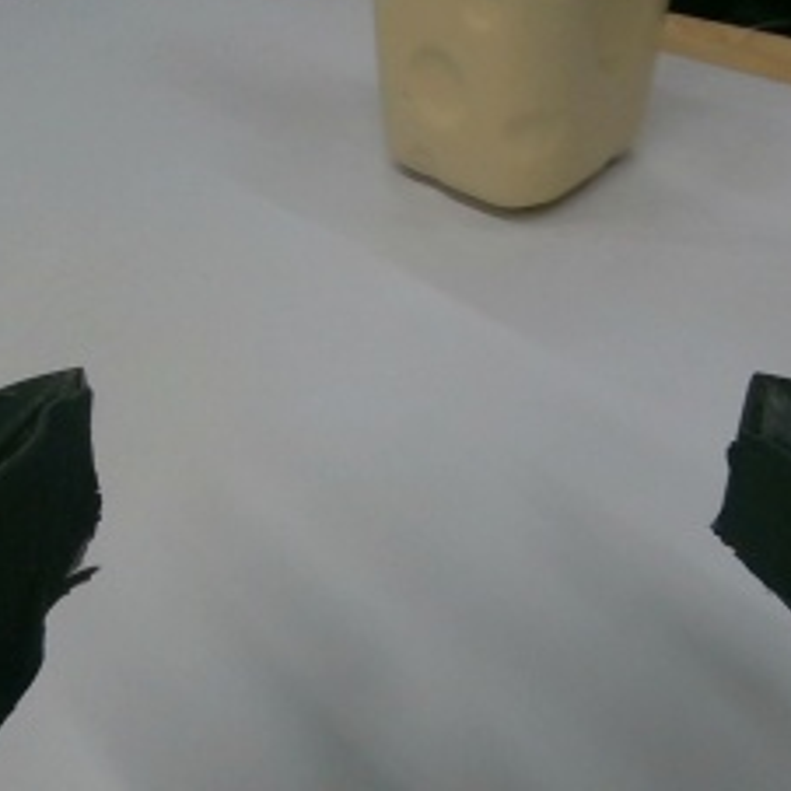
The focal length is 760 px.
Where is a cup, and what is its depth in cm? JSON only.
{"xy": [512, 64], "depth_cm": 24.0}
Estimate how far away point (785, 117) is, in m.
0.318
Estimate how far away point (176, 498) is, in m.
0.208
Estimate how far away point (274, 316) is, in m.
0.258
